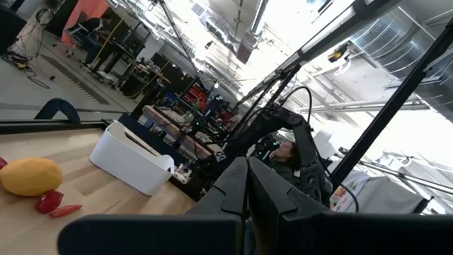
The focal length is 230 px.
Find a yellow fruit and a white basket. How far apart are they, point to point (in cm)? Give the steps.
Yellow fruit: pixel (32, 174), depth ≈ 31.9 cm
White basket: pixel (142, 169), depth ≈ 55.0 cm
Offset across the image ≈ 7.7 cm
Depth offset = 55.0 - 31.9 = 23.1 cm
Distance = sqrt(offset across the image^2 + depth offset^2) = sqrt(7.7^2 + 23.1^2) = 24.3 cm
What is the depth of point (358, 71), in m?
3.514
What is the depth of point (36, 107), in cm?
236.7
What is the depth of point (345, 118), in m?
4.632
